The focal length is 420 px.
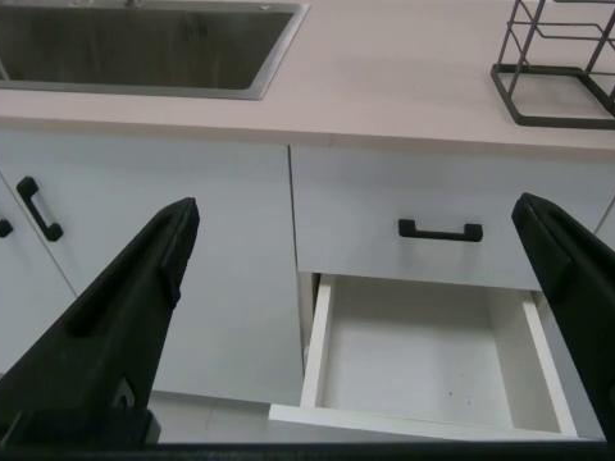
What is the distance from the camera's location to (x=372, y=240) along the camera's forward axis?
1.763 feet

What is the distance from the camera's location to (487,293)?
0.735m

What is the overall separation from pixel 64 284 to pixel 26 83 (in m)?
0.308

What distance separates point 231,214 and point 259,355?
12.41 inches

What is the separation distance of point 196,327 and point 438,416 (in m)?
0.410

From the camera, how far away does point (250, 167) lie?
19.18 inches

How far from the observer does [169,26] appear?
2.676 feet

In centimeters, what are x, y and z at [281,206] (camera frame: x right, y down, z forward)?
(-3.2, -2.9, 52.1)

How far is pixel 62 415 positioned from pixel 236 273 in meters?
0.547

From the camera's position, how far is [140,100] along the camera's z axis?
497 mm

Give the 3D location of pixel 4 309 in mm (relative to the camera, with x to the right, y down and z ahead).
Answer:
(-530, 138, 756)

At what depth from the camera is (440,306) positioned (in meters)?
0.741

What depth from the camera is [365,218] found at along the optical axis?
1.689 feet

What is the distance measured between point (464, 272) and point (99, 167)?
0.482 meters

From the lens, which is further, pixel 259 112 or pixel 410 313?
pixel 410 313

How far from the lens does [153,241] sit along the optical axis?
0.361 ft

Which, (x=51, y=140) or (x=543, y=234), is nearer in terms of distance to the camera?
(x=543, y=234)

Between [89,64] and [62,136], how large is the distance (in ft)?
1.597

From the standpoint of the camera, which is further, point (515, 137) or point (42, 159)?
point (42, 159)

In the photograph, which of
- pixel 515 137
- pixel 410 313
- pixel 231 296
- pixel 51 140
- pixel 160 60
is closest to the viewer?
pixel 515 137

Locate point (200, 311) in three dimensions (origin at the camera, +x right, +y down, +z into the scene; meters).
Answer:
(-0.171, 0.131, 0.681)

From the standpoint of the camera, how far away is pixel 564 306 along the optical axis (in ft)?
0.340

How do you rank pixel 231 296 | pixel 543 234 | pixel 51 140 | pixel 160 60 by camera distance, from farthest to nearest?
pixel 160 60
pixel 231 296
pixel 51 140
pixel 543 234
